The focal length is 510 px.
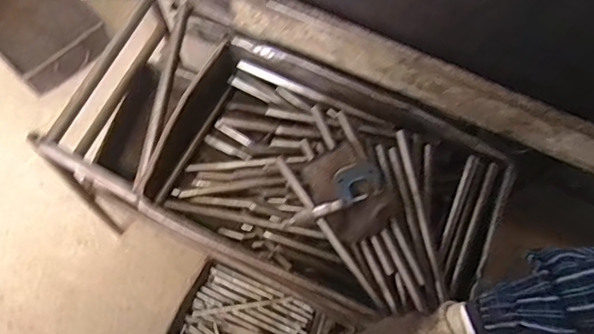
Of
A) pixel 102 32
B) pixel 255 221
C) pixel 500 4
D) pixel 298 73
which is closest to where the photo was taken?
pixel 500 4

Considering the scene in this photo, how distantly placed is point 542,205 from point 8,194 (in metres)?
1.415

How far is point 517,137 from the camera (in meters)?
0.743

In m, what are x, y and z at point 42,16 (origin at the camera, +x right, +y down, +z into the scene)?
(-0.778, -0.459, 1.525)

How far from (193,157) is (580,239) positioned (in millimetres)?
1108

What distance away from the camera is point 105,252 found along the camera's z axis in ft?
4.399

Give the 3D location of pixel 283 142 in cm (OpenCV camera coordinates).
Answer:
(-2.0, -3.6, 74.1)

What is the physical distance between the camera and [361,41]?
679mm

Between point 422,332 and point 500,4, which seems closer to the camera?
point 422,332

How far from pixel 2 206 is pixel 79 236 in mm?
230

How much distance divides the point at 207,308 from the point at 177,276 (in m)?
0.133

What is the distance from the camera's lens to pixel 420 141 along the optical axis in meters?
0.723

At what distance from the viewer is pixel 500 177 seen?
0.721 m

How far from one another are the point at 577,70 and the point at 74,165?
720mm

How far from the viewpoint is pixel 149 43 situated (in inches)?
39.42

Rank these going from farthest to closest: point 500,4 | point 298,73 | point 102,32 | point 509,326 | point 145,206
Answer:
point 102,32 → point 298,73 → point 145,206 → point 500,4 → point 509,326

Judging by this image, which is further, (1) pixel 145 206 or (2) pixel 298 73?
(2) pixel 298 73

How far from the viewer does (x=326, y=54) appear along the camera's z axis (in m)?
0.734

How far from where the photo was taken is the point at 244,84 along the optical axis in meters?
0.793

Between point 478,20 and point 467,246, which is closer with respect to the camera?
point 478,20

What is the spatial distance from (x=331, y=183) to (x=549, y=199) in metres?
0.886

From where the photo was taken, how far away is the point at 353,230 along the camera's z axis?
2.213 ft

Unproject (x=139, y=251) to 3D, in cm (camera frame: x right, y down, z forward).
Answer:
(-41.3, 22.2, 133.4)
